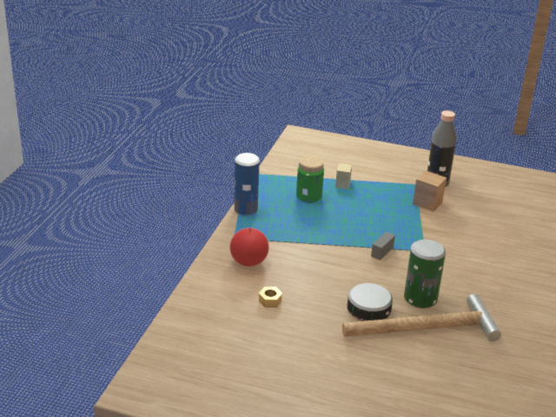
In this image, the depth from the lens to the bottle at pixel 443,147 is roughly 2.09 meters.
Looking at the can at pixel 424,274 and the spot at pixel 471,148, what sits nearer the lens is the can at pixel 424,274.
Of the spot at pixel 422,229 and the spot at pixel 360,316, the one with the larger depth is the spot at pixel 422,229.
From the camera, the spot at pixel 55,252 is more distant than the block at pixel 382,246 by 1.19 meters.
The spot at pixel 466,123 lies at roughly 4.02 meters from the camera.
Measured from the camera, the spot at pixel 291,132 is 2.36 meters away.
